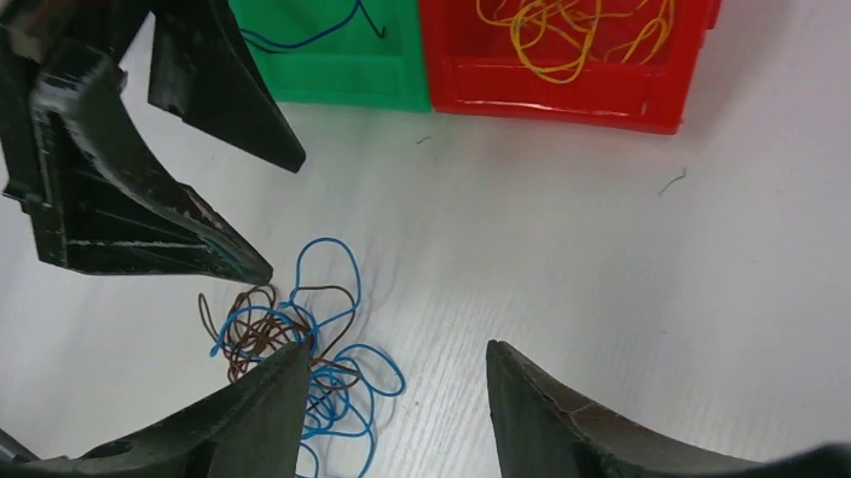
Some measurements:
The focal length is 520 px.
If the red bin at [627, 95] were pushed a little toward the right edge of the frame, would it get farther from the centre? Yes.
On which side should I place a label so it stays clear of the red bin at [627, 95], right or left? Left.
